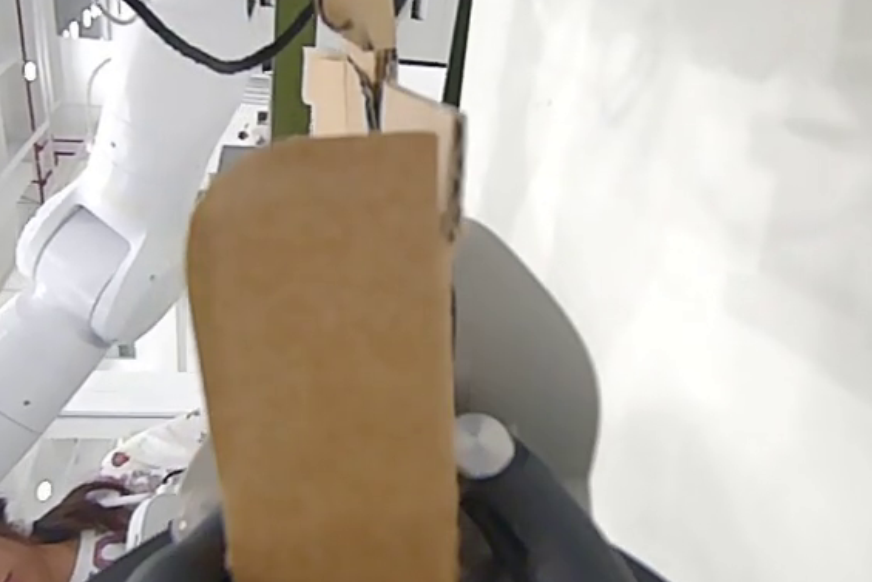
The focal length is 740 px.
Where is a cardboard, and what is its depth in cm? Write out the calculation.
Location: (321, 244)
Edges: (214, 449), (452, 441)
Span in the image = √((452 - 214)² + (449 - 441)²) = 238 px
True span ≈ 2.4 cm
Depth = focal length · true span / span in the image = 740 · 2.4 / 238 = 7.5 cm
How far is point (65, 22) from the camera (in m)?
6.38
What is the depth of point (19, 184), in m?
6.54
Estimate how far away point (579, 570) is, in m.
0.08
